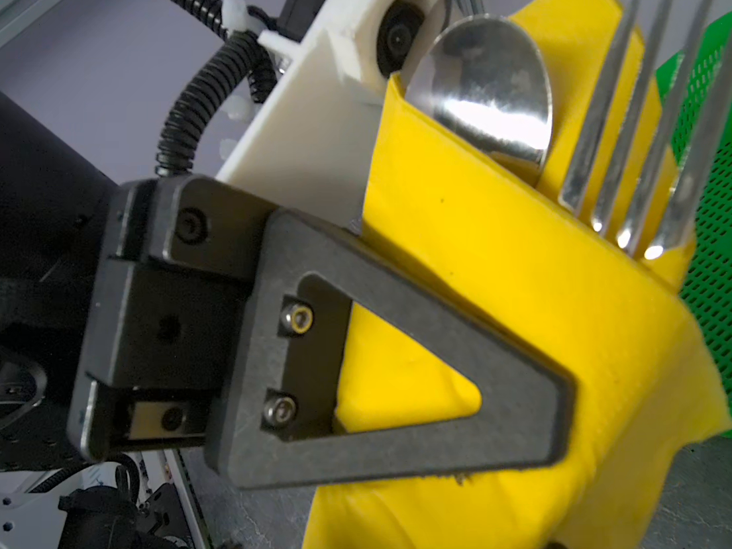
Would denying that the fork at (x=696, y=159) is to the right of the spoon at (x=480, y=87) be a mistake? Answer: yes
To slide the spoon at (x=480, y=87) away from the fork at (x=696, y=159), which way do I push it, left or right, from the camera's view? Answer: left
